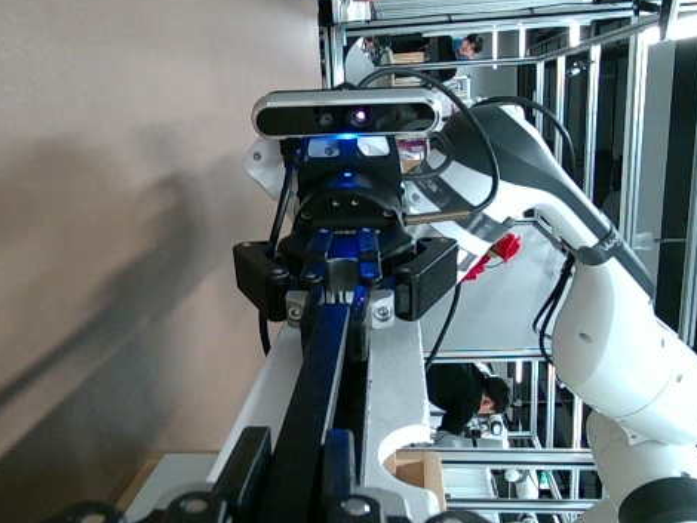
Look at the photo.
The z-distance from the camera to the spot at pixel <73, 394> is 33 centimetres.
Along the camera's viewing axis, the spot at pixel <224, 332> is 60 centimetres out.
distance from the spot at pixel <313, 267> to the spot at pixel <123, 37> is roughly 25 centimetres
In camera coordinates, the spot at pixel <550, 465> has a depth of 147 centimetres.
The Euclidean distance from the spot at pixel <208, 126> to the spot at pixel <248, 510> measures 48 centimetres.
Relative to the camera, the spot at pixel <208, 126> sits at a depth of 56 centimetres.
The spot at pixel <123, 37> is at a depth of 39 centimetres.
